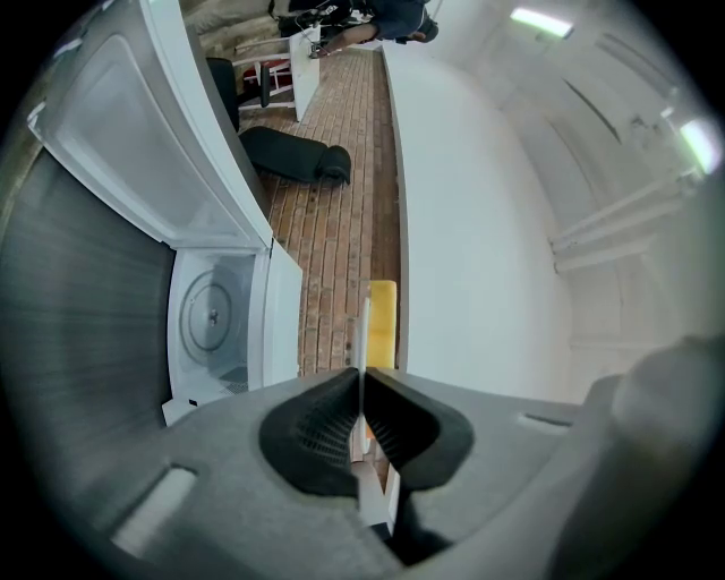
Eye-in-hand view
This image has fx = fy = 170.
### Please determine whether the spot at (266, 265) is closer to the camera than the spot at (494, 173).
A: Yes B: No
A

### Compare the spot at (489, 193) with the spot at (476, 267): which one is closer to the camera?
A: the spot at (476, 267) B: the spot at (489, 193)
A

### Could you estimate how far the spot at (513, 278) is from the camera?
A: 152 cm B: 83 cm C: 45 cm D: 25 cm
B

